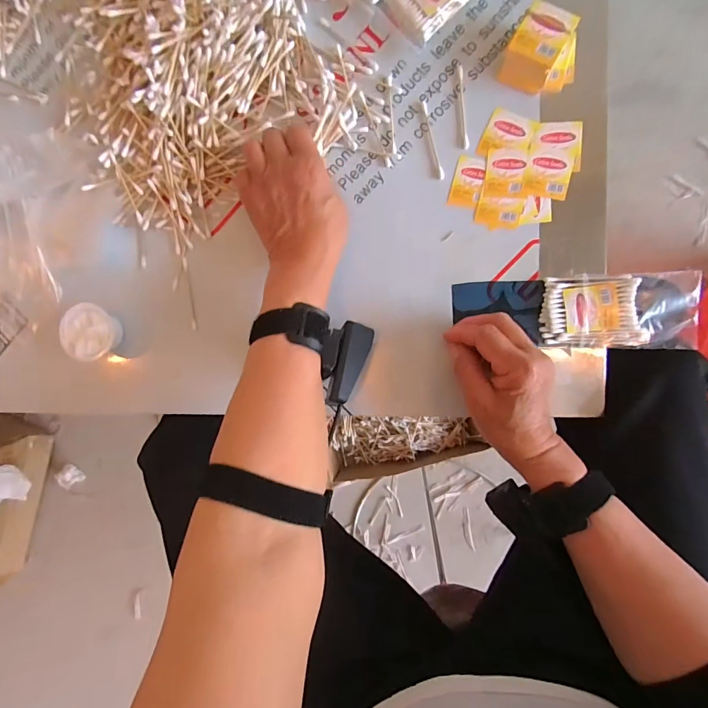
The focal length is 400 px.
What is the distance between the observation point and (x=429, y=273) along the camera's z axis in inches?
14.59

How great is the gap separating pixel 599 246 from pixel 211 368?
0.38 meters

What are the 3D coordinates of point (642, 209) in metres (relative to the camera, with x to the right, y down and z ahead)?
(0.545, -0.274, 0.750)

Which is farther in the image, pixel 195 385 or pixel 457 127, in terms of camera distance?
pixel 195 385

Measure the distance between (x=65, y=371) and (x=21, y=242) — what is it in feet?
0.45

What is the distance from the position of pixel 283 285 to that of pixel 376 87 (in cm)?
21.5

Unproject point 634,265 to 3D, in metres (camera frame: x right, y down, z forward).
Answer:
(0.525, -0.166, 0.741)

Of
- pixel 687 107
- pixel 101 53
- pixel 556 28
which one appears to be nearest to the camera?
pixel 556 28

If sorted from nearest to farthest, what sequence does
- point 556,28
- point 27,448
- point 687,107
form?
point 556,28, point 687,107, point 27,448

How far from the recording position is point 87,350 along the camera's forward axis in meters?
0.38

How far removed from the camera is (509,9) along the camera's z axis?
0.35m

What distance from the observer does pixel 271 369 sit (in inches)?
10.97

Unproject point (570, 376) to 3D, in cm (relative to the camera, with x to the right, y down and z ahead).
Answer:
(19.3, 2.0, 35.3)

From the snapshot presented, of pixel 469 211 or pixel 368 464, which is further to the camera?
pixel 368 464

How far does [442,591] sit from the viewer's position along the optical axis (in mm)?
417

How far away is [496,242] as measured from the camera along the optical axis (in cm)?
36.2

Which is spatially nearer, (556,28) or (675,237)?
(556,28)

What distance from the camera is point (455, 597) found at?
0.41 metres

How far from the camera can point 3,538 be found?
870 mm

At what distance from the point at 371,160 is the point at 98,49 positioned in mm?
278

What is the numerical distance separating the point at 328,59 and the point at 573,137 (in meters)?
0.23

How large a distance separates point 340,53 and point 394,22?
0.05 meters

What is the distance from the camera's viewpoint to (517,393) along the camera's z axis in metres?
0.30
